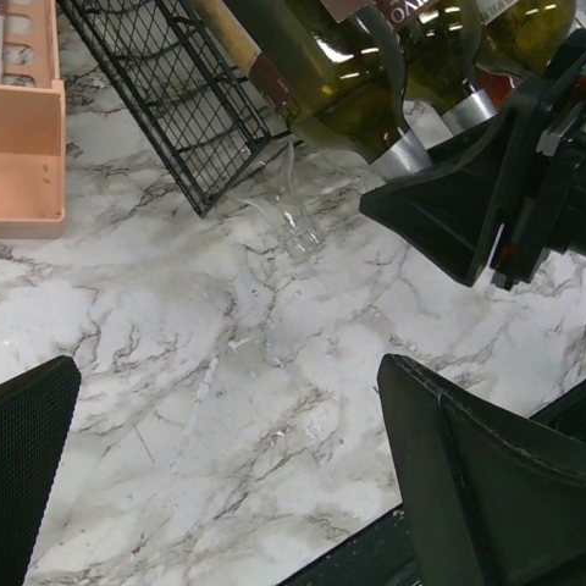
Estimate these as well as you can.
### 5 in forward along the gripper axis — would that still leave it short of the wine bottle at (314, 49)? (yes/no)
Yes

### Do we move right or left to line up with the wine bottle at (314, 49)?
Right

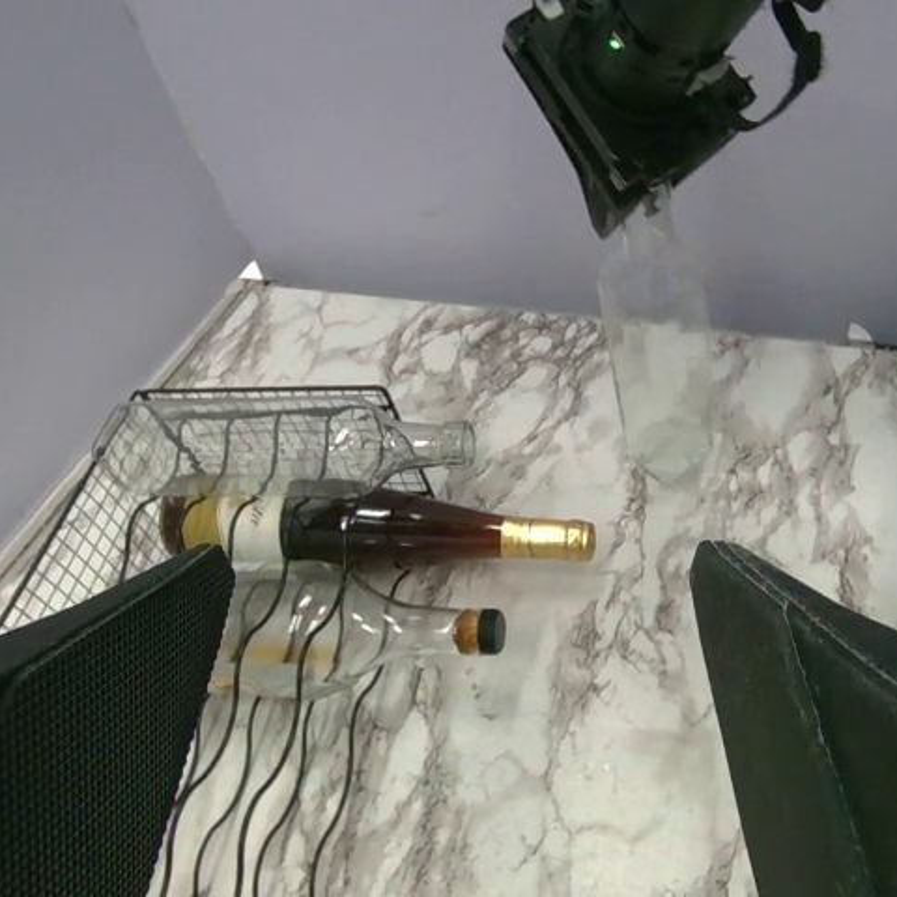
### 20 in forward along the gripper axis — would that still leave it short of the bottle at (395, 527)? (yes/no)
No

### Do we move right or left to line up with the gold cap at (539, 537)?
Right

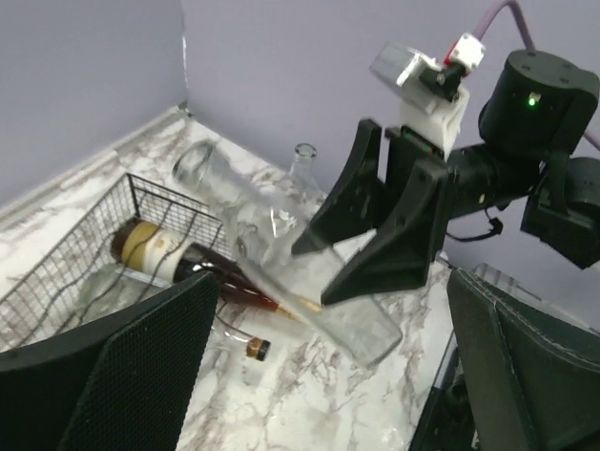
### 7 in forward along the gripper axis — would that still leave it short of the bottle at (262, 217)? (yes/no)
No

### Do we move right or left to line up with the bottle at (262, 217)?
Left

